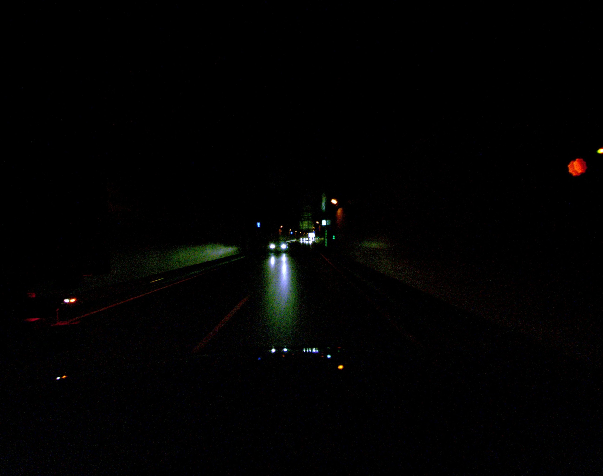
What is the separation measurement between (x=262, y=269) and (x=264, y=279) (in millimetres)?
2940

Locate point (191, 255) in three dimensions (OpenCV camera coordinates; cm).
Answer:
(-596, 81, 1138)

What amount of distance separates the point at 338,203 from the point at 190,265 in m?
11.0

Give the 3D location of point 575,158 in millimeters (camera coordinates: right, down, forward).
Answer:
(2660, -795, 2066)

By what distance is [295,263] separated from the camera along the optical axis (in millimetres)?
13704

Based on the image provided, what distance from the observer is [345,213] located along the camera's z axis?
1374 cm

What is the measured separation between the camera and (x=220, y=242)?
604 inches

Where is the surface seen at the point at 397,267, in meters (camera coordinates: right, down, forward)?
(2.75, 0.80, 6.16)

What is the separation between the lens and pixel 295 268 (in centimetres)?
1176

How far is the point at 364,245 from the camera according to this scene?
31.5ft

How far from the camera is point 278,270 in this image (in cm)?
1108

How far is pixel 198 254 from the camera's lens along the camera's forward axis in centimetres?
1210

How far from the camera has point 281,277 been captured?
29.6ft

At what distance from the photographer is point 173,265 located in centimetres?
987
